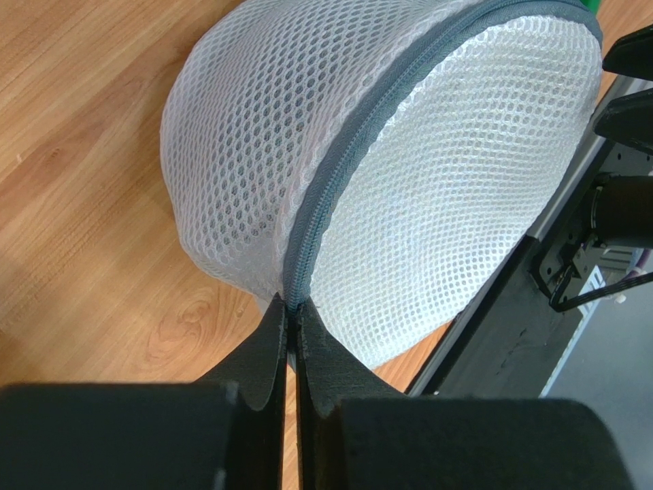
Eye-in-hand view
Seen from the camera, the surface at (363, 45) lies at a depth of 12.5 cm.
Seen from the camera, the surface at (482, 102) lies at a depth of 15.1 cm.
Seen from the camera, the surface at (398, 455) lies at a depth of 3.1 cm.
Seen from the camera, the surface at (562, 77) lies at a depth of 15.6 cm.
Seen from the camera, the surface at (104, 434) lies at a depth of 3.0 cm.
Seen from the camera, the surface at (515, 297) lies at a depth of 38.1 cm.
